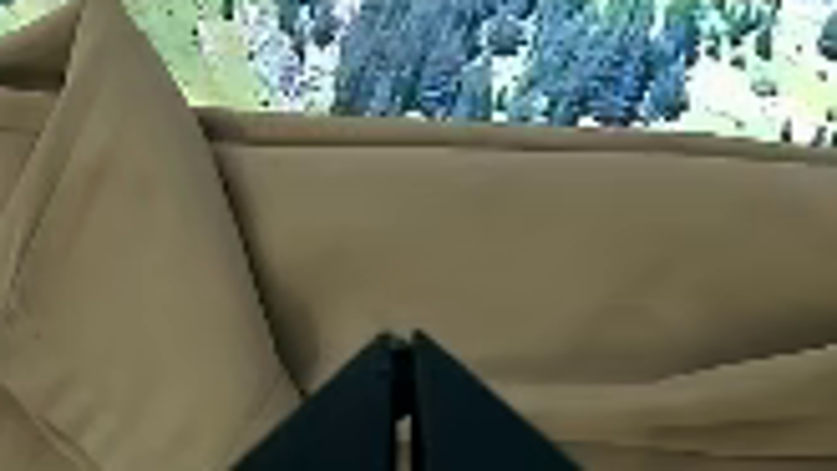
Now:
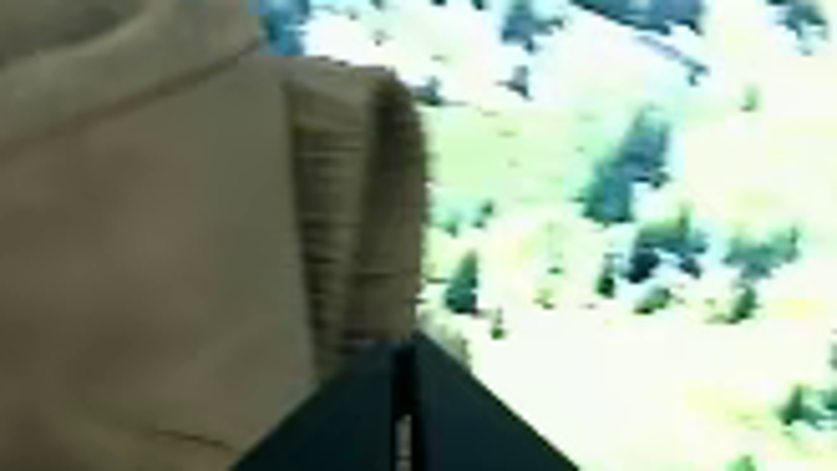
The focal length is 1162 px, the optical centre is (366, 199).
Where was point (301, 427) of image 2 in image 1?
on the gripper
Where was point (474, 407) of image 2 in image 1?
on the gripper
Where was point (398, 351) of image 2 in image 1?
on the gripper
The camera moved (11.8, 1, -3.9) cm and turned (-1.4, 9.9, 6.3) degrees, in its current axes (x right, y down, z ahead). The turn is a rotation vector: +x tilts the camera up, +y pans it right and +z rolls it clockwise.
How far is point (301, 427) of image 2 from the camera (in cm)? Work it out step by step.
Match in image 1: it moves with the camera, so can't triangulate
Depth by eye ~ 13.1 cm
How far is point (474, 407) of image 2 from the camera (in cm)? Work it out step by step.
Match in image 1: it moves with the camera, so can't triangulate
Depth by eye ~ 13.7 cm
